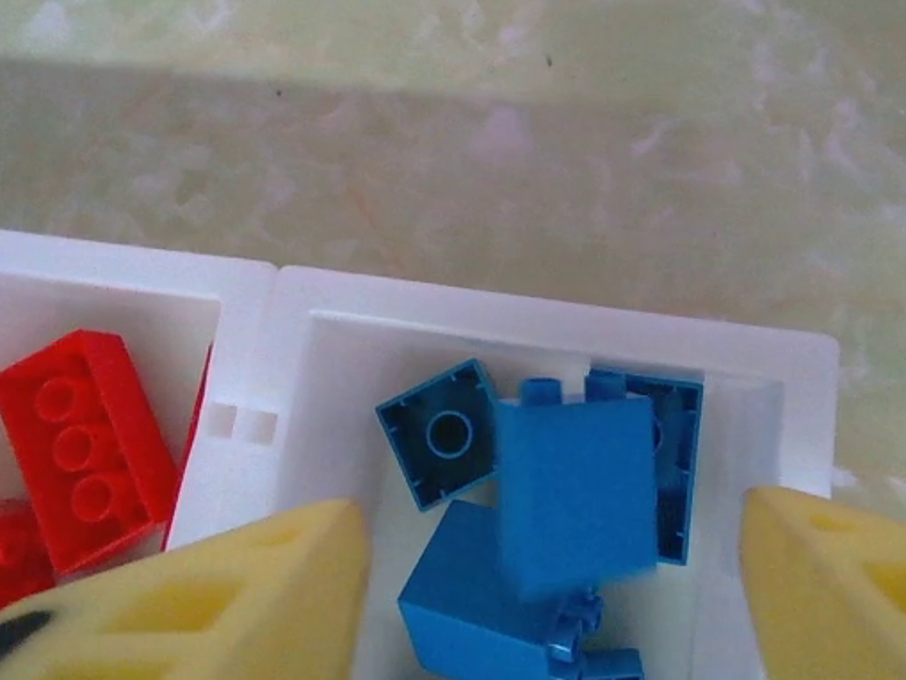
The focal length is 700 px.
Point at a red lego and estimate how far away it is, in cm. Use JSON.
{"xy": [100, 476], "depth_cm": 20.0}
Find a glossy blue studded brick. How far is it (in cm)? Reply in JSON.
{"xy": [679, 438], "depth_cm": 18.0}
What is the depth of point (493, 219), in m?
0.233
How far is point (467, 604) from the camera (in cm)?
16.5
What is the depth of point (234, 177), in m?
0.245
